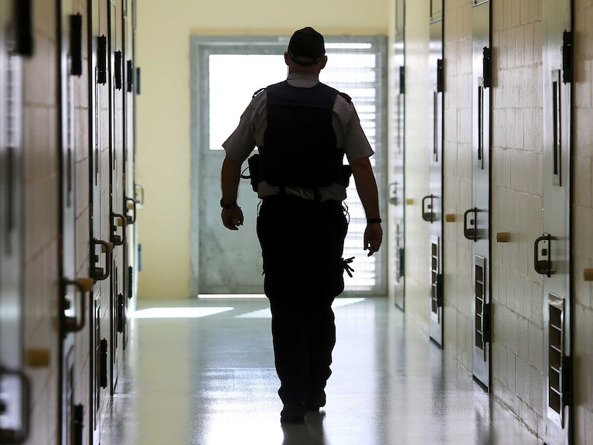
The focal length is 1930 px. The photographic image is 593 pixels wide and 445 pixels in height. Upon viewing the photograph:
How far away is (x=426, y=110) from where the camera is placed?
11823 mm

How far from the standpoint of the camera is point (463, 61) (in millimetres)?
9909

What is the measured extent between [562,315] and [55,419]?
2.55m

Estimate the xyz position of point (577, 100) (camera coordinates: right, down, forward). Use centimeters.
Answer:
(94, -41, 646)

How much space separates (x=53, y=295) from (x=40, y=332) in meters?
0.44

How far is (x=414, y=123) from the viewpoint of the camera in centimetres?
1265

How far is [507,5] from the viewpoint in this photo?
8237mm

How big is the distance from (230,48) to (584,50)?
28.0 feet

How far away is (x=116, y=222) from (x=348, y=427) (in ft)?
7.53

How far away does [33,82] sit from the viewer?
403 cm

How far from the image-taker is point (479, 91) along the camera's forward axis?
9182 mm

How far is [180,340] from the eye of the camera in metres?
11.4

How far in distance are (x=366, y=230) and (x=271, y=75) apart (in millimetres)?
7260

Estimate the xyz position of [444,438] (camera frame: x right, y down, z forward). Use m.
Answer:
(0.56, 0.82, 7.31)

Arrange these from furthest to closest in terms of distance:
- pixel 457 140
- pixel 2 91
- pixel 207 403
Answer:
pixel 457 140 > pixel 207 403 > pixel 2 91

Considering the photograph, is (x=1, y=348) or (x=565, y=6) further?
(x=565, y=6)

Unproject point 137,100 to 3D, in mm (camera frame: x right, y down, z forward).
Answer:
(-1197, -912, 14489)

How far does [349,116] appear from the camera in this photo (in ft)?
24.8

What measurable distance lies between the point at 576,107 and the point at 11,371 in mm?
3494

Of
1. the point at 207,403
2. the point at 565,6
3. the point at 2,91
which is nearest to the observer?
the point at 2,91

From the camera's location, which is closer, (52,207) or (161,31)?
(52,207)

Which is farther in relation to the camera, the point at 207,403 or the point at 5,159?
the point at 207,403

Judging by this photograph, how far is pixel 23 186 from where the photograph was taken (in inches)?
148
